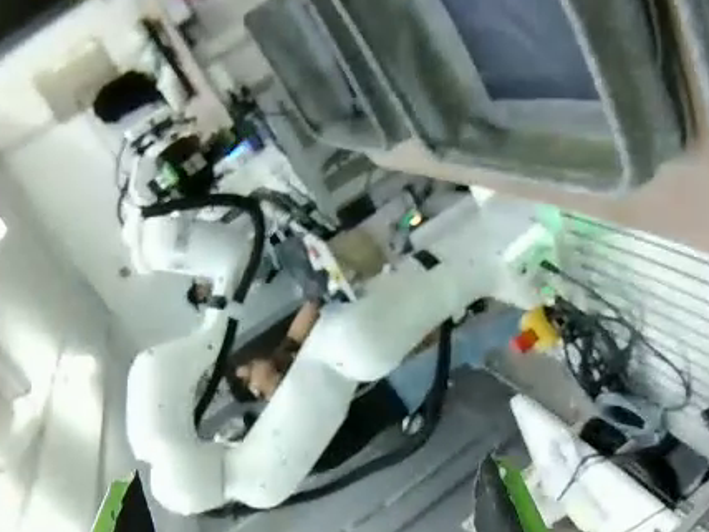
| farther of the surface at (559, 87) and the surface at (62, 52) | The surface at (62, 52) |
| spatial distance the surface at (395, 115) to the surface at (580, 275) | 42.6 centimeters |
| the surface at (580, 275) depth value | 89.5 centimeters |
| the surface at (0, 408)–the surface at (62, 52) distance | 379.4 centimeters |
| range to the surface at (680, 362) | 76.1 centimeters |
